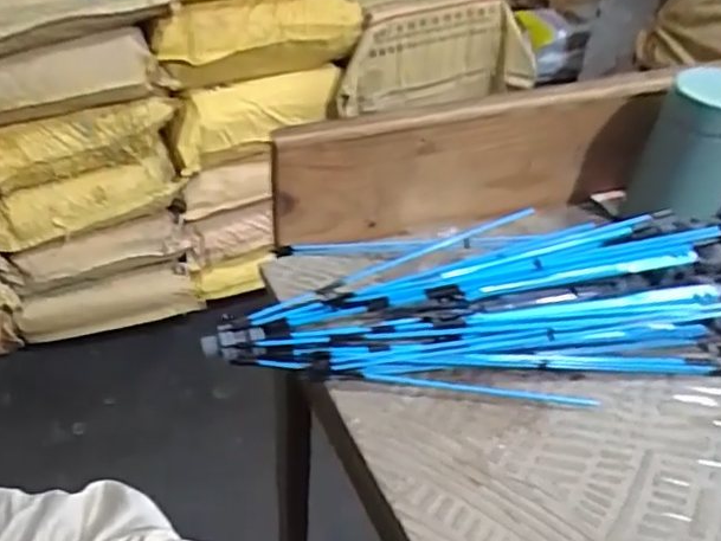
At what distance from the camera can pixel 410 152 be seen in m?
0.540

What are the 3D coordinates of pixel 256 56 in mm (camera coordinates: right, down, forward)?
(-214, -414, 1399)

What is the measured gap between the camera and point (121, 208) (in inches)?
55.44

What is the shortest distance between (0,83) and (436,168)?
3.274 ft

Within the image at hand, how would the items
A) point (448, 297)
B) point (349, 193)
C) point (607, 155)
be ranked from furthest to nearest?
point (607, 155) → point (349, 193) → point (448, 297)

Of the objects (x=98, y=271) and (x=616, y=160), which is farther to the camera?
(x=98, y=271)

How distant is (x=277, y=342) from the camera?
0.426 metres

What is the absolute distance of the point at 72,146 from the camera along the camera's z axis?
1330 mm

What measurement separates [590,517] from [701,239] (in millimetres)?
175

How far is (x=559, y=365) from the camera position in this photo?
1.515 ft

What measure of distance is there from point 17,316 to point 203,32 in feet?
2.312

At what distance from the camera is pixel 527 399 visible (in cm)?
44.3

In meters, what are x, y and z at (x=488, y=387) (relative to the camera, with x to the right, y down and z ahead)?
(0.072, 0.072, 0.445)

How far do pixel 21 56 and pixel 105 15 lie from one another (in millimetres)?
167

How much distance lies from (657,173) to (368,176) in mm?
217

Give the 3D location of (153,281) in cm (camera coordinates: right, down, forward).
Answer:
(-46.6, 2.4, 151.5)

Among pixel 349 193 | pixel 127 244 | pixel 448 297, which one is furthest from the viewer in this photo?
pixel 127 244

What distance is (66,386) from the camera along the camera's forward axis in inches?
57.50

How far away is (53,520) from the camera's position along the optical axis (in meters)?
0.276

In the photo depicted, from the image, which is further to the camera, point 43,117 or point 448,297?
point 43,117

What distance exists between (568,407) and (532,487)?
68mm

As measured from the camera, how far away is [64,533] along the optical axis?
27.7 cm
